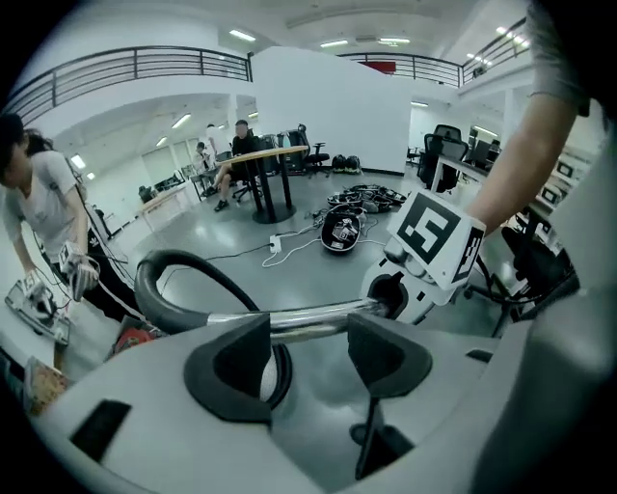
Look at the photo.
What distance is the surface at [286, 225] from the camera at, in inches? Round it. approximately 62 in
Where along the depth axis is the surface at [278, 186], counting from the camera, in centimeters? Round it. approximately 280 cm
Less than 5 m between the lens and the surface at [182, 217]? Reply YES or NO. YES
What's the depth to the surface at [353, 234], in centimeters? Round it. approximately 113 cm
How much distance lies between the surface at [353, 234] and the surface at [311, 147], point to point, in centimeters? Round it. approximately 327 cm
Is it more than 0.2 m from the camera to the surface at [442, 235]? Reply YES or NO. NO
